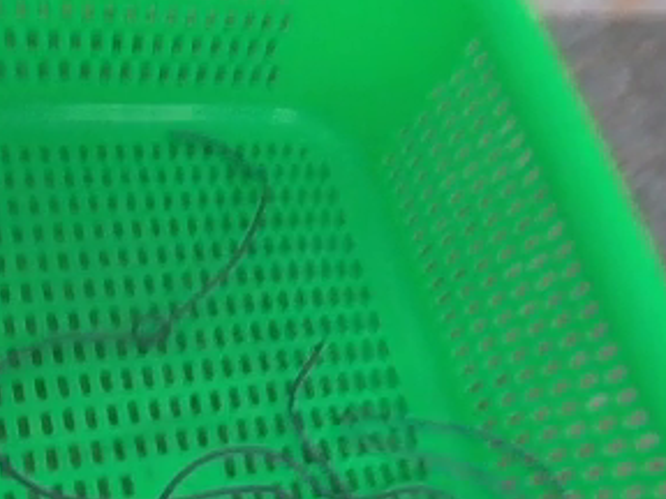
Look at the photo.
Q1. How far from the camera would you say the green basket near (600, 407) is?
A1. 26.8 centimeters.

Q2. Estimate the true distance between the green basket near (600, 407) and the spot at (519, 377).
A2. 3.5 centimeters.

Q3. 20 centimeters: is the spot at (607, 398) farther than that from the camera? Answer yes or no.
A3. Yes.

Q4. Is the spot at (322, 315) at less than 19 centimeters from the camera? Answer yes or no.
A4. No.

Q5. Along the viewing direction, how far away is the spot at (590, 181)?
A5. 27.9 centimeters.

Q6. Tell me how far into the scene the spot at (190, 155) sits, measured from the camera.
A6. 35.8 centimeters.

